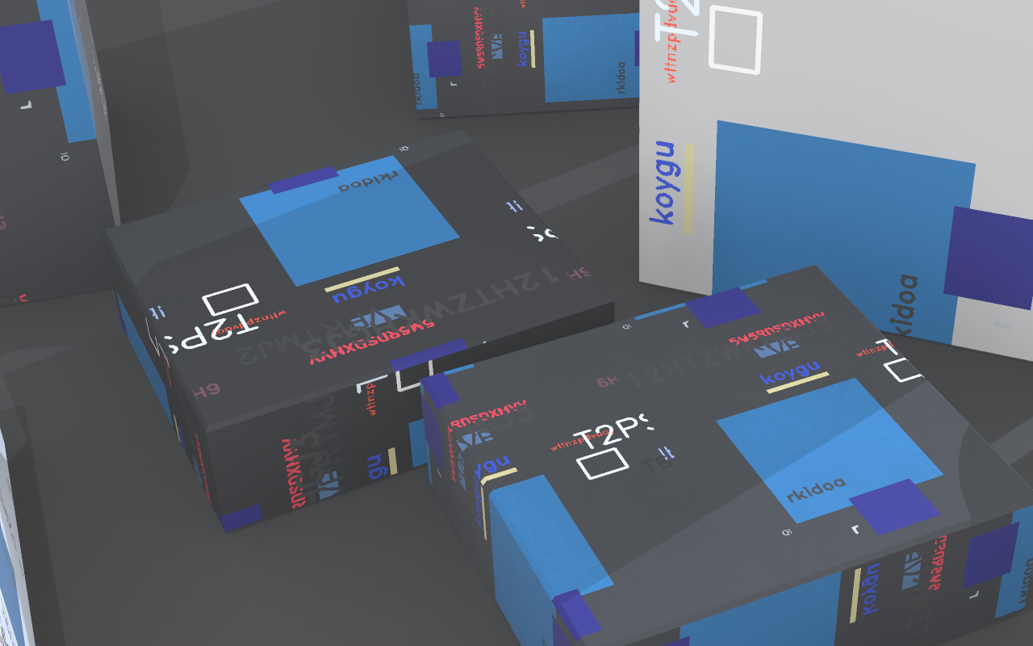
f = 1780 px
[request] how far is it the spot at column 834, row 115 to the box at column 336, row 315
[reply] Estimated: 4.2 inches.
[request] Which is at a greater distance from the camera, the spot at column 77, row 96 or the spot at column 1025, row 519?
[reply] The spot at column 77, row 96 is farther.
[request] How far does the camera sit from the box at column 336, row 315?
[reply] 13.6 inches or so.
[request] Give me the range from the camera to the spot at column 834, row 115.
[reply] About 13.8 inches from the camera.
